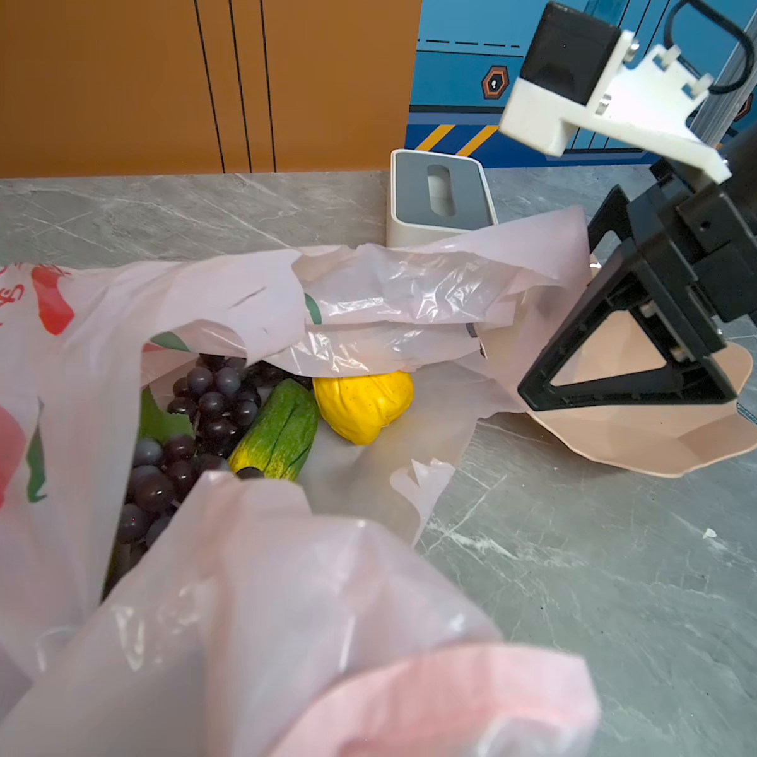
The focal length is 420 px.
1. Can you estimate how far the lime-green striped fruit seen at (x=274, y=432) is from the yellow fruit seen at (x=364, y=407) in inches?
2.5 inches.
2. The yellow fruit seen at (x=364, y=407) less wide than 3.3 inches? Return a boolean.
True
